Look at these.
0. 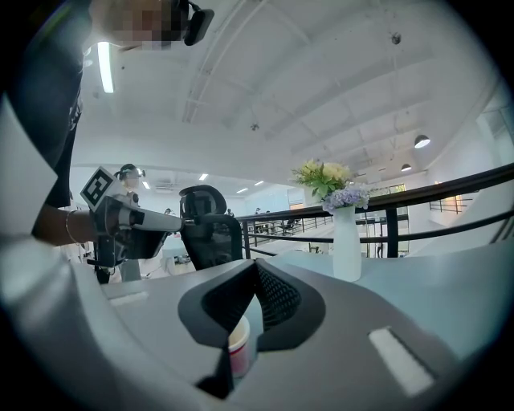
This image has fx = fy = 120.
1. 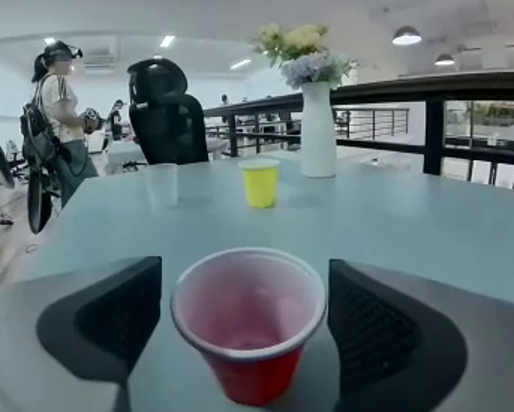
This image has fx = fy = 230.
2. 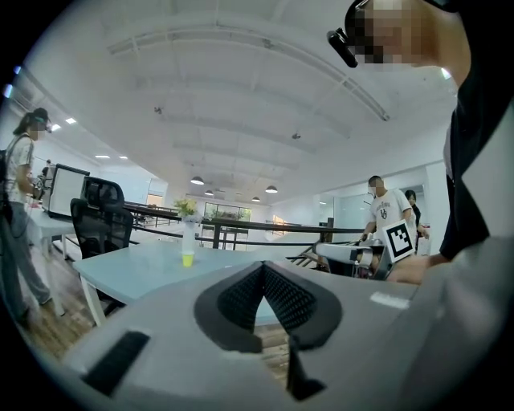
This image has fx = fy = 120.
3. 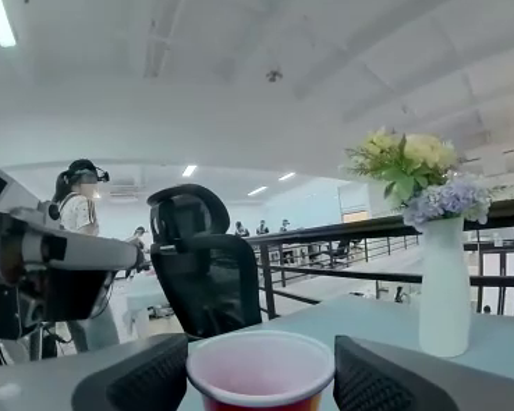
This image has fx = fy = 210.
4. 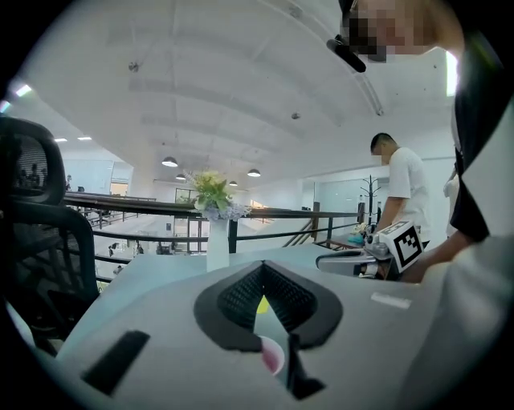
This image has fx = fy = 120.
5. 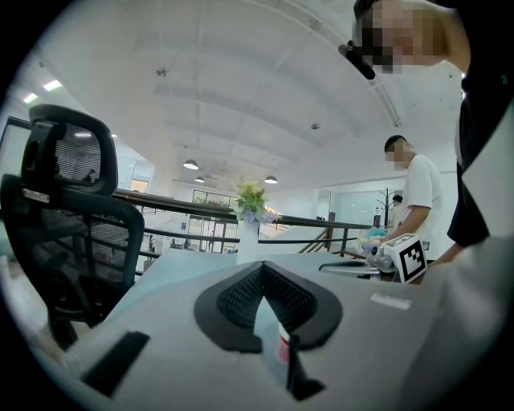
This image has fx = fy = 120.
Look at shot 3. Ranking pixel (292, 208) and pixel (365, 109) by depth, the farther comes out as pixel (292, 208).
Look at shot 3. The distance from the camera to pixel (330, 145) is 4.36 m.
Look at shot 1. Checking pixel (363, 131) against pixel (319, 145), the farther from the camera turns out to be pixel (363, 131).
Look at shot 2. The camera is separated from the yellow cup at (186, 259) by 0.58 m.
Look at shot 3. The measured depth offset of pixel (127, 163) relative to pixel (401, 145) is 2.28 m.
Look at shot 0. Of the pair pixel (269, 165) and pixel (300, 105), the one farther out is pixel (269, 165).
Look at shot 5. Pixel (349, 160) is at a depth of 3.04 m.
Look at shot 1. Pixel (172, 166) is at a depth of 0.42 m.
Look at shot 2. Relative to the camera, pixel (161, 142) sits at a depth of 3.37 m.
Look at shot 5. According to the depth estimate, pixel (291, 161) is 5.03 m from the camera.
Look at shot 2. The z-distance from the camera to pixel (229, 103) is 2.41 m.
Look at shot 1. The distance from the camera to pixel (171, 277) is 0.24 m.
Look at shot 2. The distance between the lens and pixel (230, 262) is 0.77 m.
